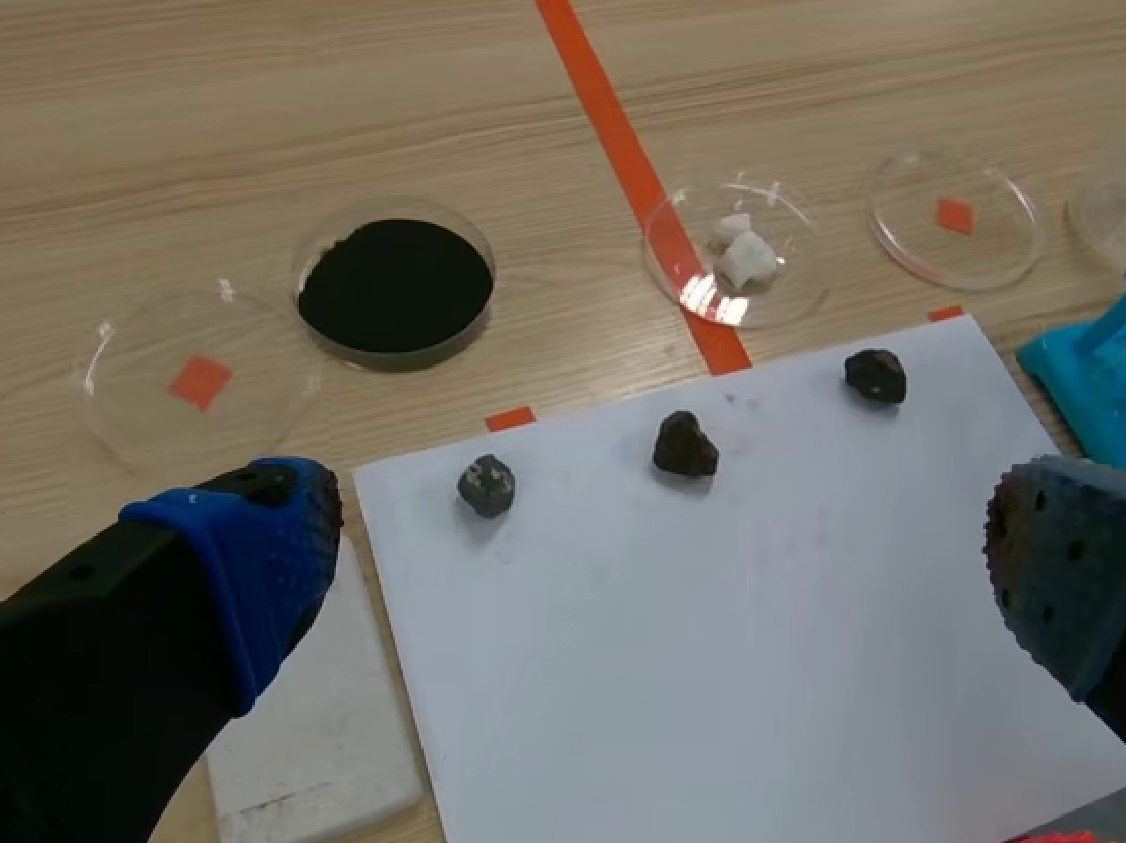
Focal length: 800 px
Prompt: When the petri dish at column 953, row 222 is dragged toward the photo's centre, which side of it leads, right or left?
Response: left

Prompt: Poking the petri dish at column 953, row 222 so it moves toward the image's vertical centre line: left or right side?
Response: right

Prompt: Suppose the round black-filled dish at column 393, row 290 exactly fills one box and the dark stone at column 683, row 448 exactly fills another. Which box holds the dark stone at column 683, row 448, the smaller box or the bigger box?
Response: the smaller box

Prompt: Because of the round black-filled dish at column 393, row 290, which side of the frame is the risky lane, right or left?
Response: left

